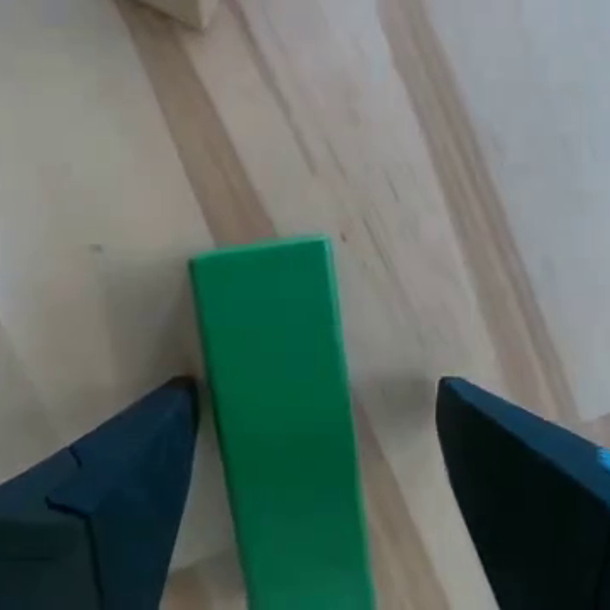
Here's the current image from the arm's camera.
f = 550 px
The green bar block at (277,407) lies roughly 2 cm from the fingertips.
